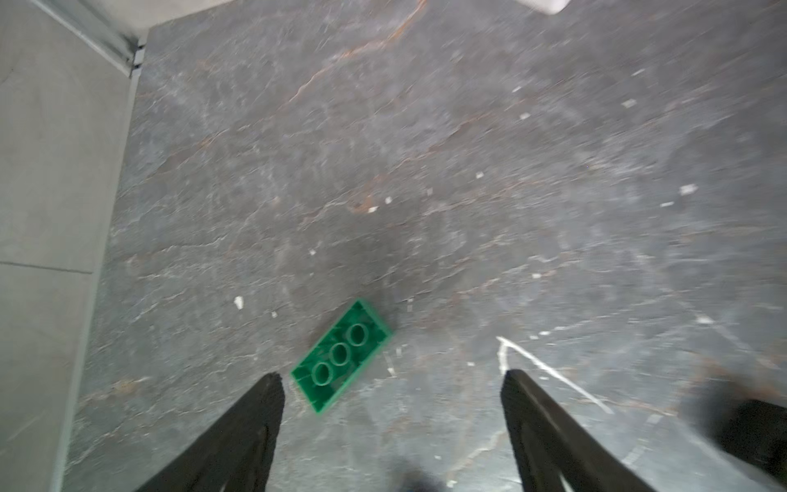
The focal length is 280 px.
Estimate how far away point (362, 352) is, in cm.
17.8
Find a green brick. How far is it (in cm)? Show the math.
Position in the image: (345, 349)
Opposite edges: (321, 338), (359, 373)
Span in the image = √((359 - 321)² + (373 - 338)²) = 52 px
Actual span ≈ 3.3 cm
Depth = focal length × actual span / span in the image = 280 × 3.3 / 52 = 17.8 cm
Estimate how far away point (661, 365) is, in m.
0.16
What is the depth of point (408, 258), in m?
0.21
